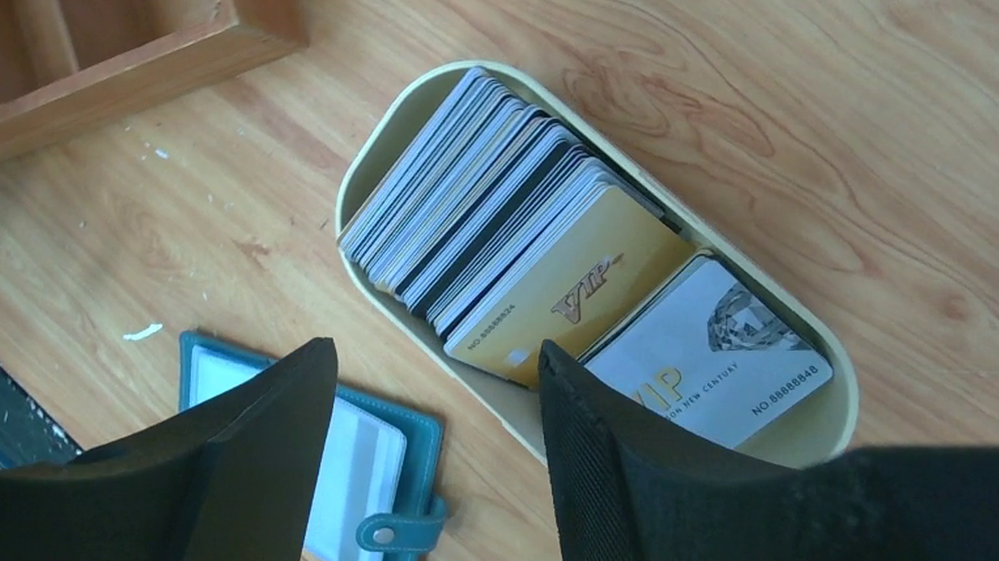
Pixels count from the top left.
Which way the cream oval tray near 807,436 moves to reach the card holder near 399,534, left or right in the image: left.
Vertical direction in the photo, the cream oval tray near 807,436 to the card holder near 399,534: down.
